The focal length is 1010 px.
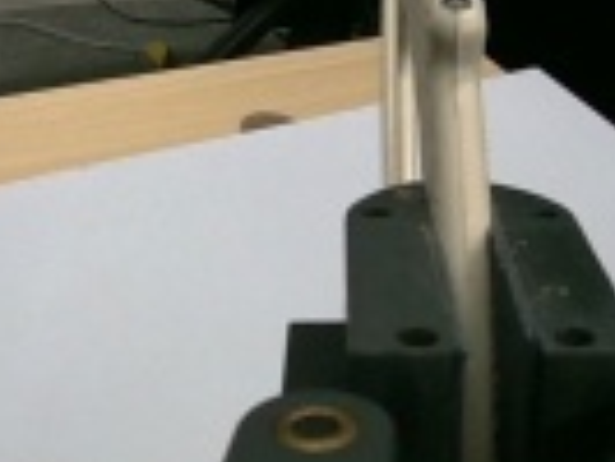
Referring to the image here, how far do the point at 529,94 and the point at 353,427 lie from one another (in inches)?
27.70

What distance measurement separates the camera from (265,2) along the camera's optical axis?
170.6cm

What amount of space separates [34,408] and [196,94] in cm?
29.7

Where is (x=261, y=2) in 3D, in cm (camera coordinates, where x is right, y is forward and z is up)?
(-7.7, 172.4, 39.5)

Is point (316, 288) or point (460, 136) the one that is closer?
point (460, 136)

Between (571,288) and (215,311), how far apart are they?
414mm

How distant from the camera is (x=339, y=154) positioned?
623mm

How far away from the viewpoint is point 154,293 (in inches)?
19.38

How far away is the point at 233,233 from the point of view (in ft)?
1.775

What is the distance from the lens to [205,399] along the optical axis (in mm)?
451

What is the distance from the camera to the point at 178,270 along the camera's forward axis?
510mm

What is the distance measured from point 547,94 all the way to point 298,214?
0.281 meters

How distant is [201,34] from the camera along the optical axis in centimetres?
199.1

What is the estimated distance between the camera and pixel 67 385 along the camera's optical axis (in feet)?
1.437

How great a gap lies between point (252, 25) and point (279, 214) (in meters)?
1.190

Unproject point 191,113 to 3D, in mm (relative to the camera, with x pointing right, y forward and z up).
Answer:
(-73, 653, 77)

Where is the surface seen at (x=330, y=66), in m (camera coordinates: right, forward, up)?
(0.018, 0.744, 0.122)

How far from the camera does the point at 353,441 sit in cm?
7.0

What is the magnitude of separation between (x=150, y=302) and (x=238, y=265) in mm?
56
